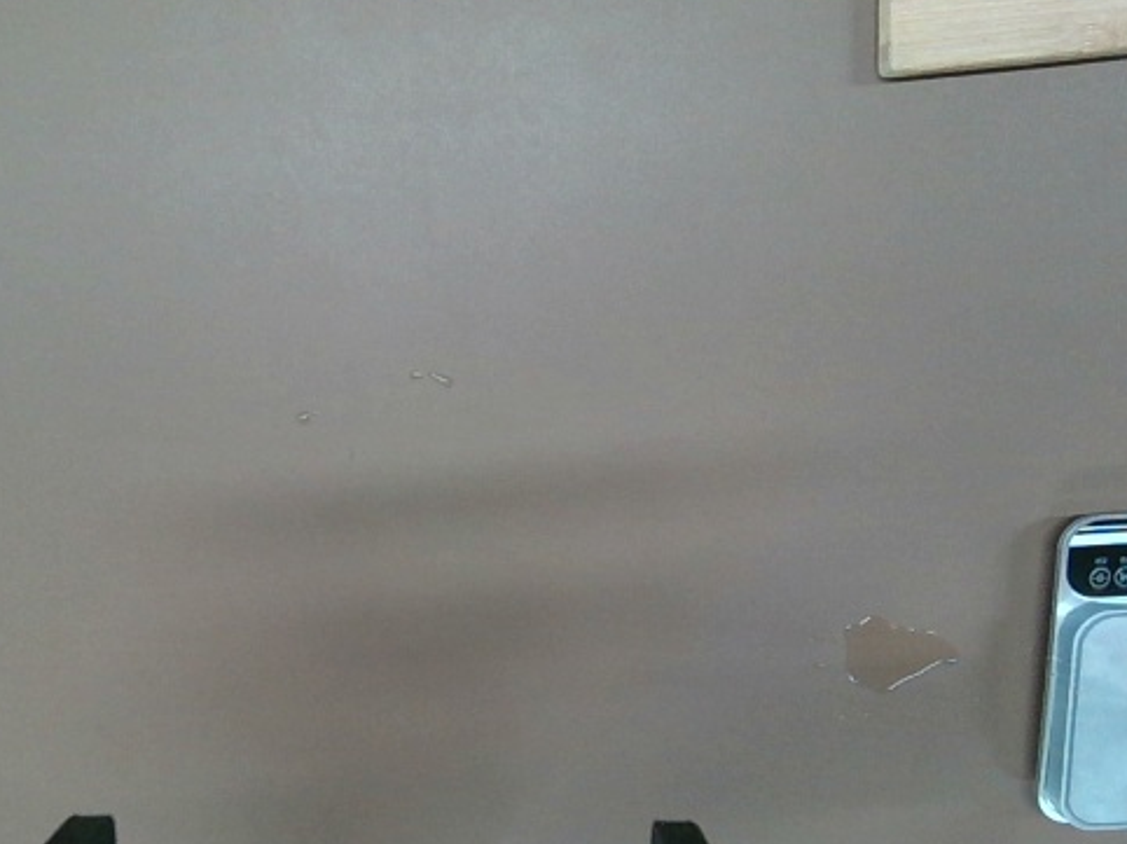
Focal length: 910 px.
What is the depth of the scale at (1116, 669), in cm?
57.4
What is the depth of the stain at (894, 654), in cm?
57.3
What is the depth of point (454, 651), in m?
0.578
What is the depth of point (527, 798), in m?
0.602
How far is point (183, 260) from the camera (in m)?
0.525
